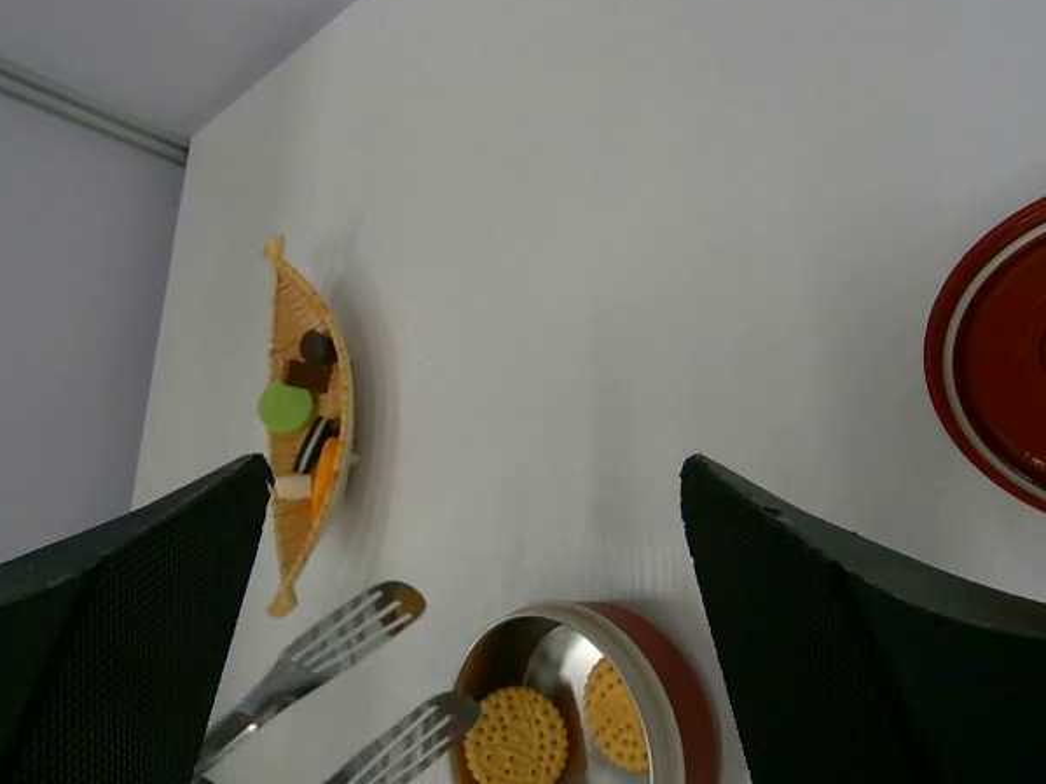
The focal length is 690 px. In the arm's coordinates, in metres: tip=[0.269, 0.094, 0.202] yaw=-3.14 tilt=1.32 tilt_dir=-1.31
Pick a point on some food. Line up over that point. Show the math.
Food: pixel (516, 744)
Going straight down, the gripper lands at: (798, 532)
Offset right in the picture ≈ -0.127 m
Offset up in the picture ≈ -0.090 m
Picture right, in the arm's axes = (cos(yaw), sin(yaw)) = (cos(-3.14), sin(-3.14)) = (-1.000, -0.002)
Picture up, in the arm's axes = (-sin(yaw), cos(yaw)) = (0.002, -1.000)
Move = offset right * picture right + offset up * picture up = -0.127 * (-1.000, -0.002) + (-0.090) * (0.002, -1.000) = (0.127, 0.090) m
Goal = tip + move = (0.269, 0.094) + (0.127, 0.090) = (0.396, 0.184) m
Distance to move = sqrt(0.127^2 + 0.090^2) = 0.156 m
Lined up to begin with (within 0.02 m)? 0.156 >= 0.02, so no
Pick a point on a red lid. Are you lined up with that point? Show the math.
Red lid: pixel (985, 334)
Going straight down, the gripper lands at: (798, 532)
Offset right in the picture ≈ 0.079 m
Offset up in the picture ≈ 0.062 m
Picture right, in the arm's axes = (cos(yaw), sin(yaw)) = (cos(-3.14), sin(-3.14)) = (-1.000, -0.002)
Picture up, in the arm's axes = (-sin(yaw), cos(yaw)) = (0.002, -1.000)
Move = offset right * picture right + offset up * picture up = 0.079 * (-1.000, -0.002) + 0.062 * (0.002, -1.000) = (-0.079, -0.062) m
Goal = tip + move = (0.269, 0.094) + (-0.079, -0.062) = (0.190, 0.032) m
Distance to move = sqrt((-0.079)^2 + (-0.062)^2) = 0.100 m
Lined up (within 0.02 m)? 0.100 >= 0.02, so no
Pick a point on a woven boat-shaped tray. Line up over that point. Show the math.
Woven boat-shaped tray: pixel (302, 311)
Going straight down, the gripper lands at: (798, 532)
Offset right in the picture ≈ -0.346 m
Offset up in the picture ≈ 0.193 m
Picture right, in the arm's axes = (cos(yaw), sin(yaw)) = (cos(-3.14), sin(-3.14)) = (-1.000, -0.002)
Picture up, in the arm's axes = (-sin(yaw), cos(yaw)) = (0.002, -1.000)
Move = offset right * picture right + offset up * picture up = -0.346 * (-1.000, -0.002) + 0.193 * (0.002, -1.000) = (0.346, -0.192) m
Goal = tip + move = (0.269, 0.094) + (0.346, -0.192) = (0.615, -0.098) m
Distance to move = sqrt(0.346^2 + (-0.192)^2) = 0.396 m
Lined up to begin with (within 0.02 m)? 0.396 >= 0.02, so no
